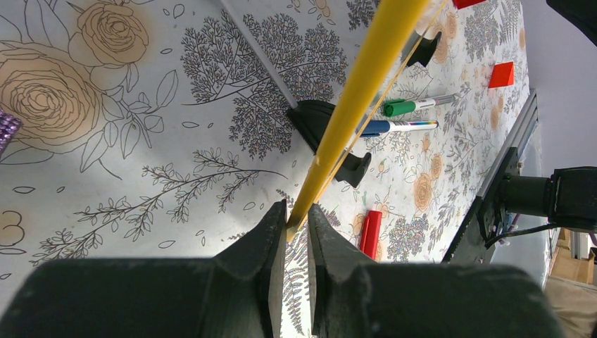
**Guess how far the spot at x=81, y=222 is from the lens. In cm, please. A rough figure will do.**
13 cm

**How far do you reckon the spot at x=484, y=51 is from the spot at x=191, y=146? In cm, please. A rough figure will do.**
46 cm

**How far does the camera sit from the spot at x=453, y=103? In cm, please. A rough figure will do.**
38 cm

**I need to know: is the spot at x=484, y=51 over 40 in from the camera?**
no

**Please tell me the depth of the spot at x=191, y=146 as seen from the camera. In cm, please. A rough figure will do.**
16 cm

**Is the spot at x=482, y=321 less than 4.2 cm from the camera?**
yes

